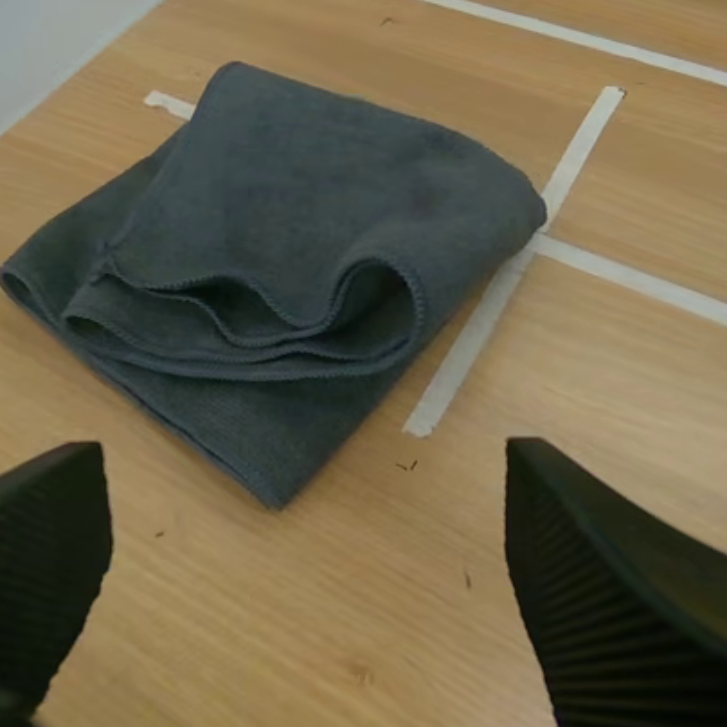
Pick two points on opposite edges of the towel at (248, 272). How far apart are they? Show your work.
Actual span: about 18.4 cm
Edges: (132, 398), (396, 112)
Span in the image = sqrt((396 - 132)^2 + (398 - 112)^2) = 389 px
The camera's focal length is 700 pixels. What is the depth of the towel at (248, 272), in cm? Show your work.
Distance from the camera = focal length * actual span / span in the image = 700 * 18.4 / 389 = 33.1 cm
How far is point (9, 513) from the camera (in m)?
0.09
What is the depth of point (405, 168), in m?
0.34
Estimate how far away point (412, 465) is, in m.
0.28
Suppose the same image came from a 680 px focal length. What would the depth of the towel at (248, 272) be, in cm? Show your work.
Distance from the camera = focal length * actual span / span in the image = 680 * 18.4 / 389 = 32.2 cm
